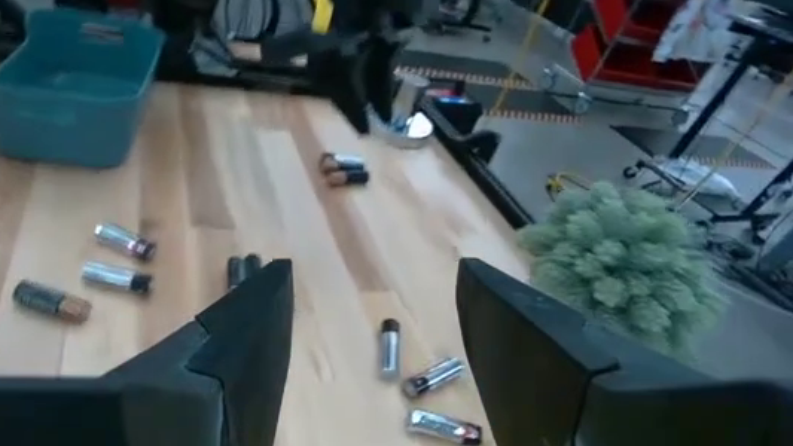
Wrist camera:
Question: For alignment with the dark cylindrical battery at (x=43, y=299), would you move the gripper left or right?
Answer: I'm going with left.

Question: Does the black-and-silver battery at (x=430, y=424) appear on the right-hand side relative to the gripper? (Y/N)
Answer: Y

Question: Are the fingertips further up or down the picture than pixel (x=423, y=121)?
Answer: The fingertips are further down in the picture.

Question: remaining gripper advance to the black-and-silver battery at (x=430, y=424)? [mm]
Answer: It's 146 millimeters.

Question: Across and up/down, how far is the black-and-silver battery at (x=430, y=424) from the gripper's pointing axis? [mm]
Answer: To line the gripper up with the black-and-silver battery at (x=430, y=424) in its own frame, it should move 56 millimeters to the right and 194 millimeters down.

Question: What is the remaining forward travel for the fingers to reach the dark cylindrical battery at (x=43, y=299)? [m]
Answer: The dark cylindrical battery at (x=43, y=299) is 0.176 meters ahead.

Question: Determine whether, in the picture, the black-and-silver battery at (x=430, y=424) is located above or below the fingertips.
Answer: The black-and-silver battery at (x=430, y=424) appears below the fingertips in the picture.

